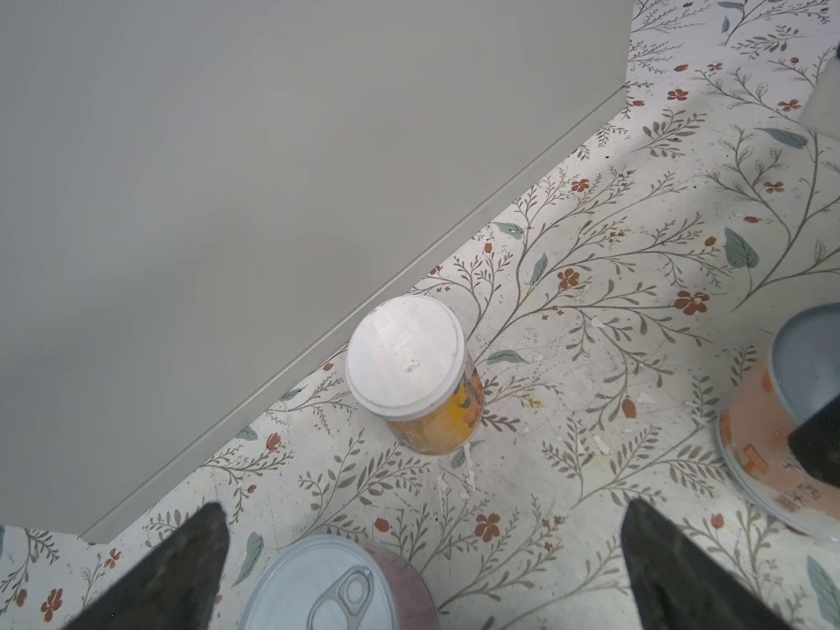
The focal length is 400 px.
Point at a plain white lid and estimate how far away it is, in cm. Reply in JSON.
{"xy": [407, 341], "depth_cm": 20.9}
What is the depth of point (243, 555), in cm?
25.0
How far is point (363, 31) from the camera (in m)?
0.200
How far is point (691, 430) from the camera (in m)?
0.215
